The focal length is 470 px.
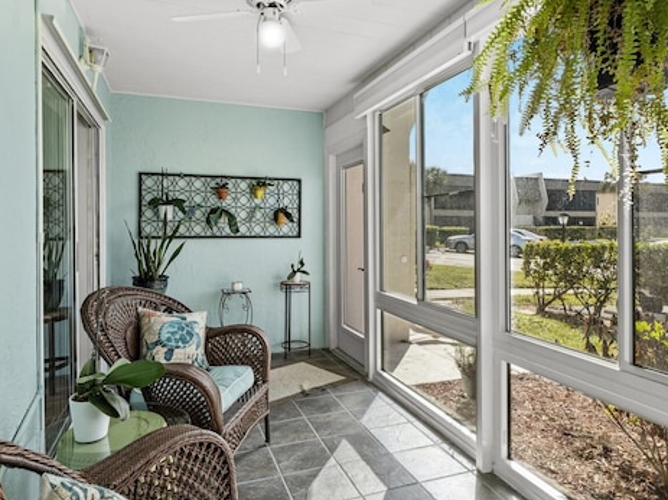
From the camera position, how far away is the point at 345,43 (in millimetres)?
2919

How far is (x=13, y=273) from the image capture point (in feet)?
4.72

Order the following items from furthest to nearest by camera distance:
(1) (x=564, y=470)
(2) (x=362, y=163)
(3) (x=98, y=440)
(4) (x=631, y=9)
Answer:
(2) (x=362, y=163), (1) (x=564, y=470), (3) (x=98, y=440), (4) (x=631, y=9)

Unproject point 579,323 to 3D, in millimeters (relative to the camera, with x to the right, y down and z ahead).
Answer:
(1008, 300, 1957)

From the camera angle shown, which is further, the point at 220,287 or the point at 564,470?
the point at 220,287

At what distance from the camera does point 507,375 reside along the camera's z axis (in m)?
2.36

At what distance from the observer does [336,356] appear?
4.47 meters

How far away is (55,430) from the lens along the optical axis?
2.22 metres

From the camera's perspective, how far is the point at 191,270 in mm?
4215

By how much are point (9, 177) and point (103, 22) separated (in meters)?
1.66

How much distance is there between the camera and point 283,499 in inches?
87.1

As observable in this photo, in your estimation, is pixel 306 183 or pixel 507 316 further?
pixel 306 183

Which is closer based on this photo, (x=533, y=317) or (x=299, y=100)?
(x=533, y=317)

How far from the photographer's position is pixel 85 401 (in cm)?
168

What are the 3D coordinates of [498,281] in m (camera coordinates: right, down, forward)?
(0.82, 0.16, 2.36)

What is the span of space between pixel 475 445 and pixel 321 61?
2.58 meters

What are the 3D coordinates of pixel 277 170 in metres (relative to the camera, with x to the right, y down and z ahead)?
(-0.54, -0.76, 4.46)

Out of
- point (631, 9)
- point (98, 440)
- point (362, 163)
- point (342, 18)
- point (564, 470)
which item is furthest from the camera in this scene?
point (362, 163)

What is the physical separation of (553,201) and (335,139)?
8.49 feet

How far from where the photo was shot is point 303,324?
464cm

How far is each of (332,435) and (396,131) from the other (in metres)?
2.10

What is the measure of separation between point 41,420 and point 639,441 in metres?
2.19

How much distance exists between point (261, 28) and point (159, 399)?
5.90 feet
